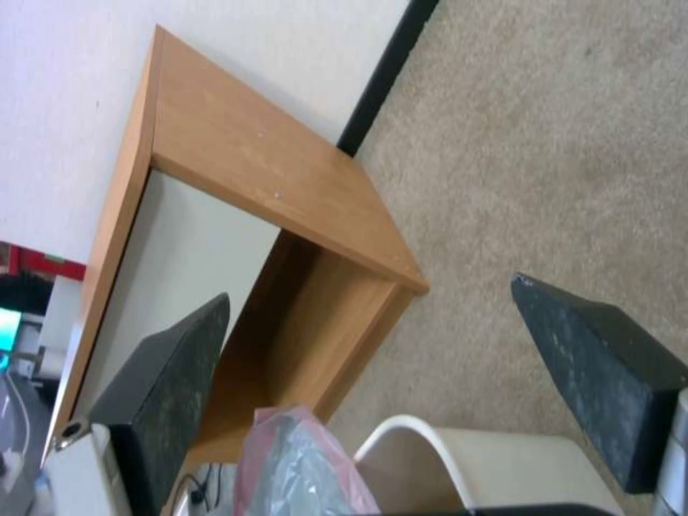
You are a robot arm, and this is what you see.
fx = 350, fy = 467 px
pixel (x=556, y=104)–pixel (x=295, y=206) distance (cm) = 39
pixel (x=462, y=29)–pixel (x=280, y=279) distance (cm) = 56
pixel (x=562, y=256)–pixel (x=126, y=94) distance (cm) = 73
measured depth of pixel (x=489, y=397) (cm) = 49
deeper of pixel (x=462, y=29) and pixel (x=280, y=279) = pixel (x=280, y=279)
